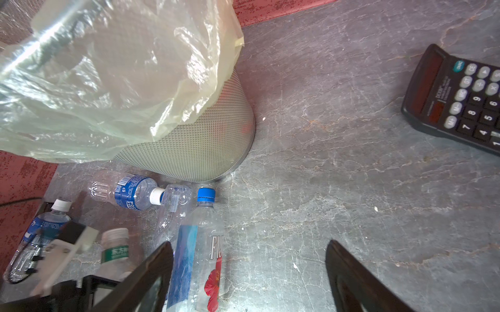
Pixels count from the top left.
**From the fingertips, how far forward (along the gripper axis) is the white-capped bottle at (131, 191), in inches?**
8.1 in.

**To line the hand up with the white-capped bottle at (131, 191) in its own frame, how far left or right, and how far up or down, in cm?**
Left: 22.4 cm, then down: 12.3 cm.

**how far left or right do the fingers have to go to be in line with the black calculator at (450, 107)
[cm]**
Right: 27.8 cm.

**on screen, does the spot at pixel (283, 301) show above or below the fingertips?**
Below.

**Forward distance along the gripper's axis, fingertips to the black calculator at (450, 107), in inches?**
7.1 in.

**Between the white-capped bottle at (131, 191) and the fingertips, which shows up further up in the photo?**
The white-capped bottle at (131, 191).

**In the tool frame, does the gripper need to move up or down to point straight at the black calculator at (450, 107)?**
Up.

